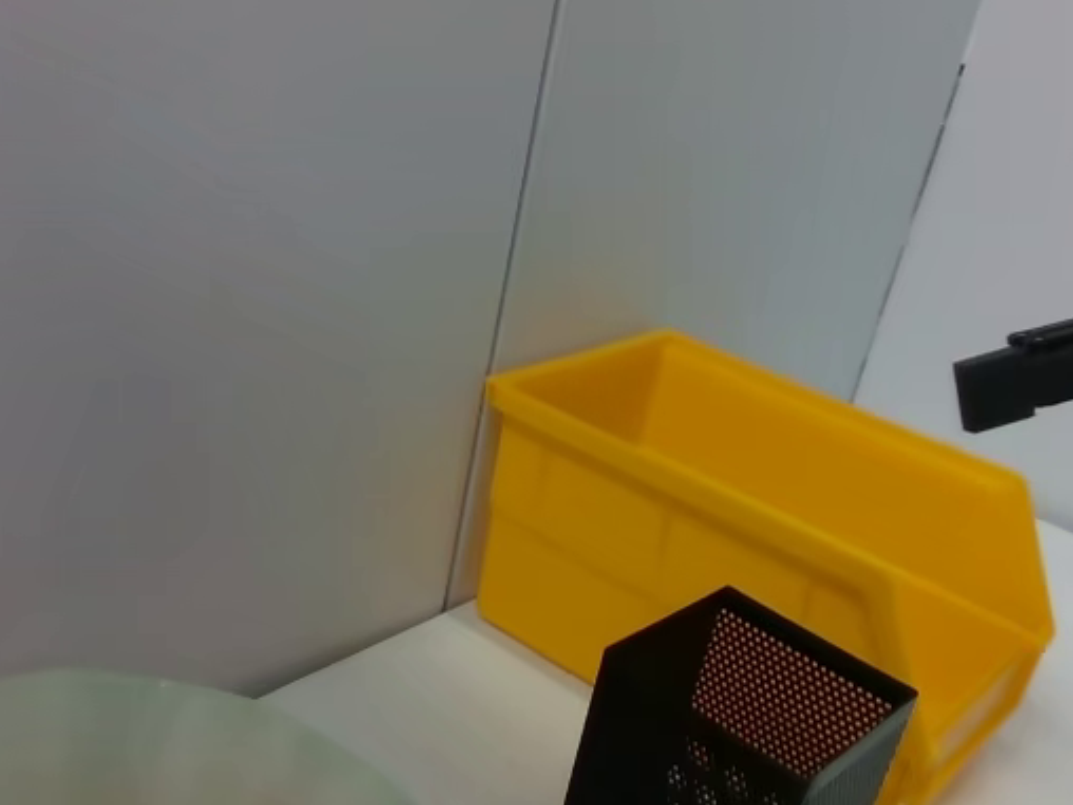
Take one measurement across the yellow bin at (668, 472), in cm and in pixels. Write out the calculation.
Actual size ≈ 24.6 cm
Opposite edges: (501, 431), (1023, 686)
Apparent size = sqrt((1023 - 501)^2 + (686 - 431)^2) = 581 px
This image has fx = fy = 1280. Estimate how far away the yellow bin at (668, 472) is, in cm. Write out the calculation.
Distance from the camera = focal length * actual size / apparent size = 1280 * 24.6 / 581 = 54.2 cm
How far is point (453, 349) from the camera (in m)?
0.522
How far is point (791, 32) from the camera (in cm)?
61.6
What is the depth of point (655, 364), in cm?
63.2
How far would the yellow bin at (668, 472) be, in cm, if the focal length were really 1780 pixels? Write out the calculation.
Distance from the camera = focal length * actual size / apparent size = 1780 * 24.6 / 581 = 75.4 cm
